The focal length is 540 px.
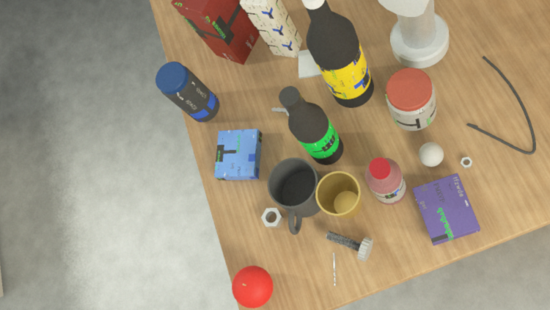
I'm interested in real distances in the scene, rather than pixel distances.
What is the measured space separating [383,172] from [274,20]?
327 mm

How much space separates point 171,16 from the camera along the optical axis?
3.813 feet

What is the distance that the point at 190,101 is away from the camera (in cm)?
96.1

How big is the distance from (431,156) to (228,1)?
1.438 ft

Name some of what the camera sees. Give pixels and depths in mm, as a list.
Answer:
- cup (339, 195): 915 mm
- box (238, 154): 975 mm
- bottle (386, 181): 792 mm

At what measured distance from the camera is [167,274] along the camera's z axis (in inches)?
69.13

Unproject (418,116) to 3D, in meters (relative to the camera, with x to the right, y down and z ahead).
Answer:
(0.228, -0.061, 0.849)

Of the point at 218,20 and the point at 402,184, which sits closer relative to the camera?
the point at 402,184

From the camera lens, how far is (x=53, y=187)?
201.3cm

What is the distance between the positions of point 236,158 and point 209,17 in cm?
24.9

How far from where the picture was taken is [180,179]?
185.2 centimetres

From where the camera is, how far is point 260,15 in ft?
2.971

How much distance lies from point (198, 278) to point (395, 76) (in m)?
1.100

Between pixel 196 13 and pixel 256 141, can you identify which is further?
pixel 256 141

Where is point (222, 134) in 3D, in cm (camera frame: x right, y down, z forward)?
(-9.7, -3.9, 99.9)

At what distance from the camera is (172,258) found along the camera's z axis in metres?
1.768

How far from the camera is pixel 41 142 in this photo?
210.1 centimetres
